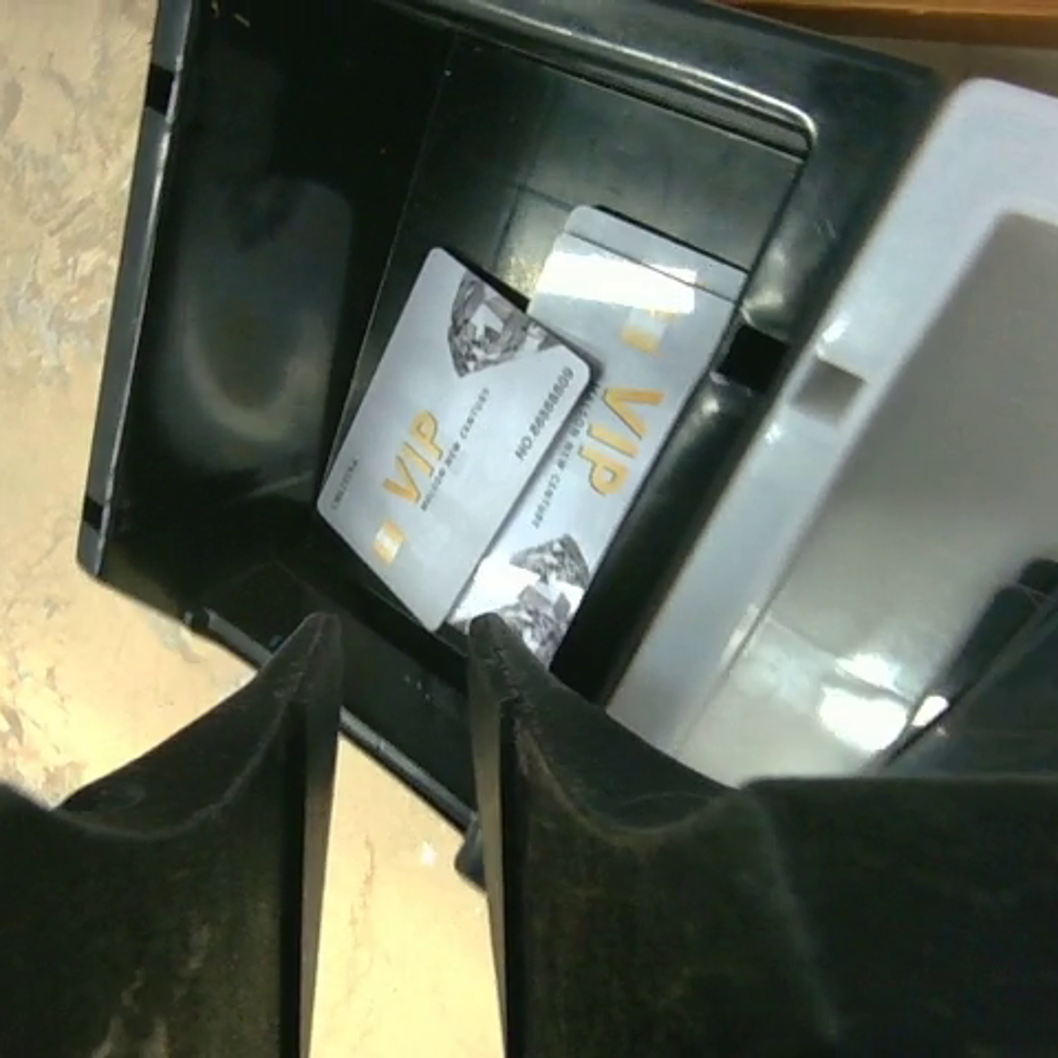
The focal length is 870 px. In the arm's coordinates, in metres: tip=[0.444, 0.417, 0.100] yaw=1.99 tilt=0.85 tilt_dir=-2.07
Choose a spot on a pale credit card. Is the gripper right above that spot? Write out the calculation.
Pale credit card: at (474, 386)
Where the gripper would land: (578, 543)
Offset right in the image: about -0.028 m
Offset up in the image: about 0.036 m
Image right, in the arm's axes = (cos(yaw), sin(yaw)) = (cos(1.99), sin(1.99)) = (-0.407, 0.913)
Image up, in the arm's axes = (-sin(yaw), cos(yaw)) = (-0.913, -0.407)
Move = offset right * image right + offset up * image up = -0.028 * (-0.407, 0.913) + 0.036 * (-0.913, -0.407) = (-0.021, -0.040) m
New position = tip + move = (0.444, 0.417) + (-0.021, -0.040) = (0.423, 0.377) m
Length of the move = sqrt((-0.021)^2 + (-0.040)^2) = 0.045 m
Lined up (within 0.02 m)? 0.045 >= 0.02, so no
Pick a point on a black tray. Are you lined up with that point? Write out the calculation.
Black tray: at (329, 142)
Where the gripper would land: (578, 543)
Offset right in the image: about -0.045 m
Offset up in the image: about 0.089 m
Image right, in the arm's axes = (cos(yaw), sin(yaw)) = (cos(1.99), sin(1.99)) = (-0.407, 0.913)
Image up, in the arm's axes = (-sin(yaw), cos(yaw)) = (-0.913, -0.407)
Move = offset right * image right + offset up * image up = -0.045 * (-0.407, 0.913) + 0.089 * (-0.913, -0.407) = (-0.063, -0.077) m
New position = tip + move = (0.444, 0.417) + (-0.063, -0.077) = (0.381, 0.340) m
Length of the move = sqrt((-0.063)^2 + (-0.077)^2) = 0.099 m
Lined up (within 0.02 m)? 0.099 >= 0.02, so no
